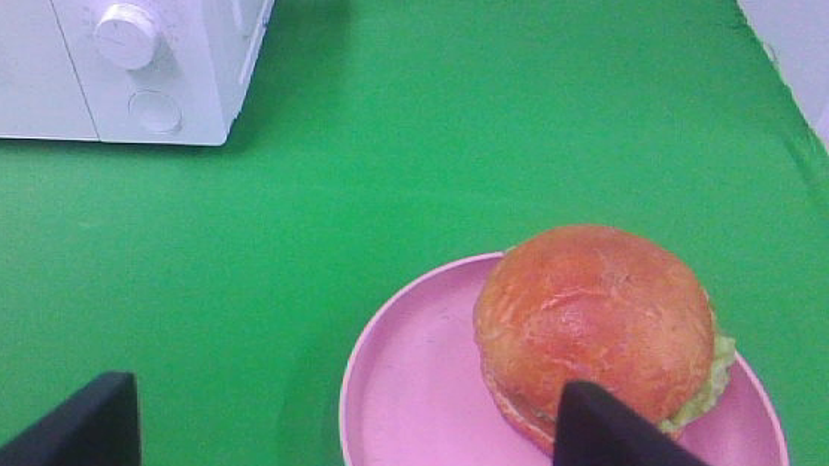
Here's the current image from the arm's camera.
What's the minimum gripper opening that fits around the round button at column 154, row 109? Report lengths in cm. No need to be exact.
4

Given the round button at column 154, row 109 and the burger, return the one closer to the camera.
burger

